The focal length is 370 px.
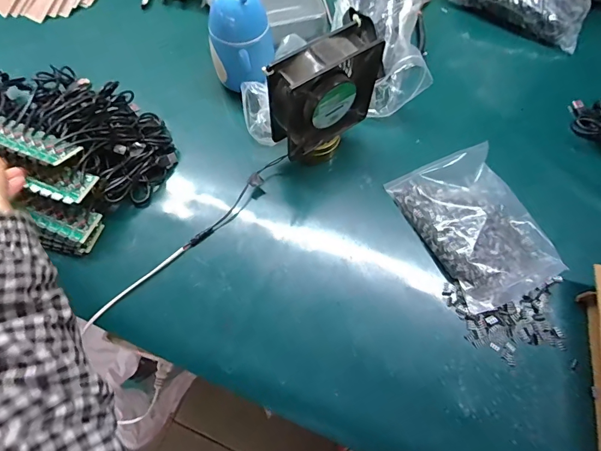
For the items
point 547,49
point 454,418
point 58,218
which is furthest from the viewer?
point 547,49

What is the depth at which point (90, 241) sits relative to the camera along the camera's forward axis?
436 millimetres

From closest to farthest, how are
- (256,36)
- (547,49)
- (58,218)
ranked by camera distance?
(58,218) < (256,36) < (547,49)

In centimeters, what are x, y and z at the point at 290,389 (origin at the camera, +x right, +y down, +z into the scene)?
(-1.0, 16.3, 37.3)

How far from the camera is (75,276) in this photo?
1.378 ft

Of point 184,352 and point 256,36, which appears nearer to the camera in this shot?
point 184,352

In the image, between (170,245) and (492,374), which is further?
(170,245)

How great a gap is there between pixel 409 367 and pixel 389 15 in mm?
479

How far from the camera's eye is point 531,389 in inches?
14.92

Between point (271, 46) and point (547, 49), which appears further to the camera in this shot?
point (547, 49)

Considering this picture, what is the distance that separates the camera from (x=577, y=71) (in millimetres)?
575

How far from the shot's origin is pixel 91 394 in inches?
11.37

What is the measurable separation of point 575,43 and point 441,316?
496mm

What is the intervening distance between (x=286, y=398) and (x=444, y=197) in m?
0.30

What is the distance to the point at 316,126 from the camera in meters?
0.42

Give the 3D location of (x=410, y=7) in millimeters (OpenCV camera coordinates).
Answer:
(177, -350, 602)

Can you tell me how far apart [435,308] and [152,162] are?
37.7cm

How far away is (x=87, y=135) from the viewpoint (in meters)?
0.44

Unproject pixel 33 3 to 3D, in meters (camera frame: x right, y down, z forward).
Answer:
(-0.432, -0.360, 0.605)

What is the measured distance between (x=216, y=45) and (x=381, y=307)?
1.242ft

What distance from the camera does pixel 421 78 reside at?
1.584 ft

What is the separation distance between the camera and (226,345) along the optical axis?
384 millimetres

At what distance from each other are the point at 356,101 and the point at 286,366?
30.4 cm
